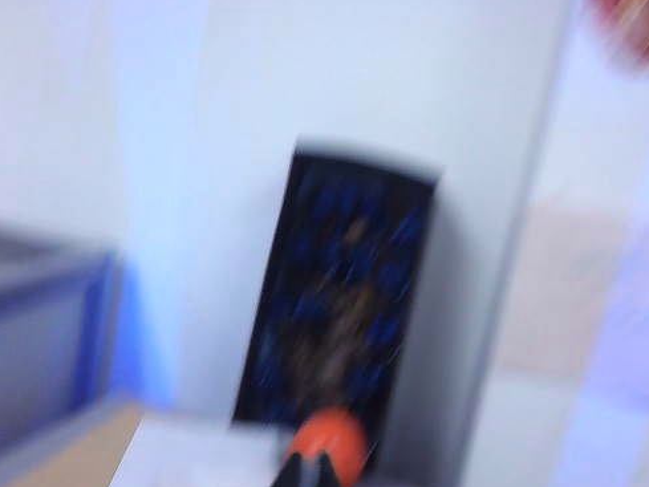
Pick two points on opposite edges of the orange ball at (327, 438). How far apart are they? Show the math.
Actual size ≈ 7.3 cm
Edge pixels: (303, 423), (365, 462)
Size in pixels = sqrt((365 - 303)^2 + (462 - 423)^2) = 73 px
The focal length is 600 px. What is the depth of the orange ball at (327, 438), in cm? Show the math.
Depth = focal length * actual size / size in pixels = 600 * 7.3 / 73 = 60.0 cm
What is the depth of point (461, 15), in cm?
88.4
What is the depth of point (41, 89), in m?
1.017
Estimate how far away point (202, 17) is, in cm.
95.4
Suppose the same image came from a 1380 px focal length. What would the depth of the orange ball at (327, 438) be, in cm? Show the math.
Depth = focal length * actual size / size in pixels = 1380 * 7.3 / 73 = 138.0 cm
